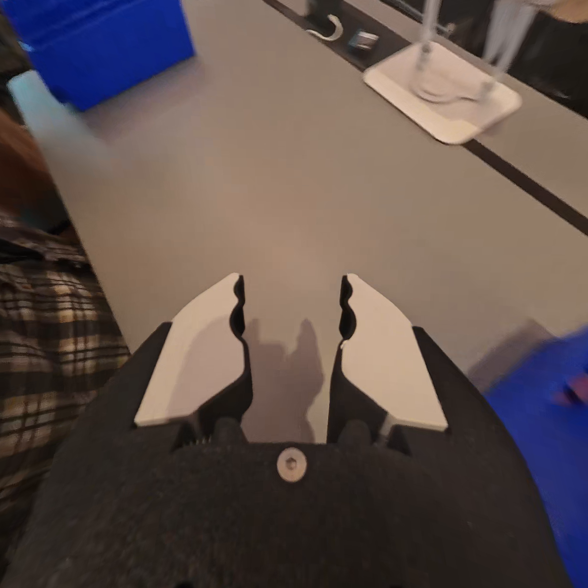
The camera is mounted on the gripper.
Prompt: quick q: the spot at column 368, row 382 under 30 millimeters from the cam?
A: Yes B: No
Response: B

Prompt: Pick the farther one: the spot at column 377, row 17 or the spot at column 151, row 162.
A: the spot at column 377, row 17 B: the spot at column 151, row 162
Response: A

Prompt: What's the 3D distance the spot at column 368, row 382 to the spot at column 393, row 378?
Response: 8 millimeters.

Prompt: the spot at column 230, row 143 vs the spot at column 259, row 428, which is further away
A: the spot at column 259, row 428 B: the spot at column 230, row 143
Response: B

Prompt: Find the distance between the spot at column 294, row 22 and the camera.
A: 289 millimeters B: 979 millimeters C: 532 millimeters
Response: C

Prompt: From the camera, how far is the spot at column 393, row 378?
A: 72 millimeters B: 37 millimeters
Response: A

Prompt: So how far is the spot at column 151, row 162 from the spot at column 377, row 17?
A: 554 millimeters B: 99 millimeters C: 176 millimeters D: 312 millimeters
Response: A

